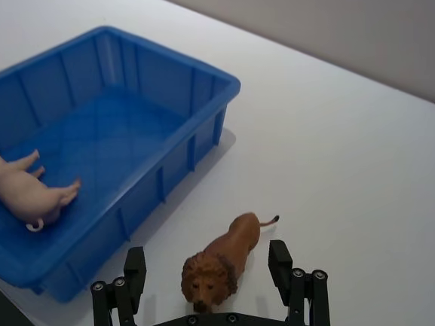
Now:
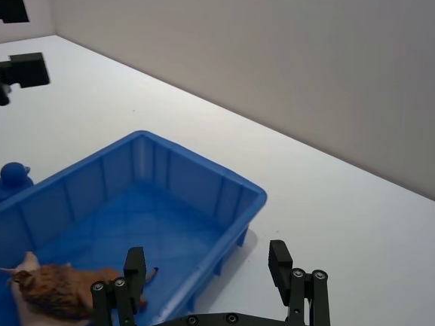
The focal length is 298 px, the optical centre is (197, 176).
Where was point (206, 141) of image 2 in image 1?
[185, 48]
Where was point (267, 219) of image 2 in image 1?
[246, 120]
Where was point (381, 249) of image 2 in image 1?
[363, 145]
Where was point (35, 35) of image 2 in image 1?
out of view
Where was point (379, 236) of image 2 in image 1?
[363, 133]
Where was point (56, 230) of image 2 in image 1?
[21, 134]
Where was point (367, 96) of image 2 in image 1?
out of view
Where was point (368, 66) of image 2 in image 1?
out of view
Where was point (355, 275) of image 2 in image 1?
[334, 168]
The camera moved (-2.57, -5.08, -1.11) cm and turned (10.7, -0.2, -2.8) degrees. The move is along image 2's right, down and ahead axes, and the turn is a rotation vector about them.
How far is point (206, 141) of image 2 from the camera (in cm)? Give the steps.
Match in image 1: (185, 48)
Lens distortion: small
Corrected for the turn = (185, 48) rotated by (-10.7, 0.2, 2.8) degrees = (191, 109)
Shift in y = 109 - 141 = -32 px
Pixels from centre = 109 - 176 = -67 px
Depth = (focal length × move down - pixels from centre × move ahead) / shift = (298 × (-5.08) - (-67) × (-1.11)) / (-32) = (-1513.84 - 74.37) / (-32) = -1588.21 / (-32) = 49.6 cm
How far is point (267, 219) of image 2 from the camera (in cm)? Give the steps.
Match in image 1: (246, 120)
Lens distortion: small
Corrected for the turn = (246, 120) rotated by (-10.7, 0.2, 2.8) degrees = (248, 179)
Shift in y = 179 - 219 = -40 px
Pixels from centre = 179 - 176 = 3 px
Depth = (focal length × move down - pixels from centre × move ahead) / shift = (298 × (-5.08) - 3 × (-1.11)) / (-40) = (-1513.84 - (-3.33)) / (-40) = -1510.51 / (-40) = 37.8 cm
